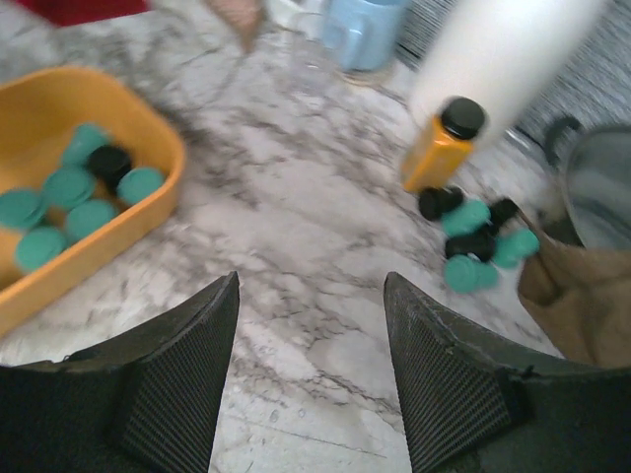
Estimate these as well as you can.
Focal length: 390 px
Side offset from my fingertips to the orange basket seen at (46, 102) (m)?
left by 0.235 m
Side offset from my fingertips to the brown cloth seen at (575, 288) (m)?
right by 0.240 m
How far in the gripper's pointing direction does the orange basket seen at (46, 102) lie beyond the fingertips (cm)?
22.8 cm
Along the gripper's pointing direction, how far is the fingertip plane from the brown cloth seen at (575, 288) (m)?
0.108 m
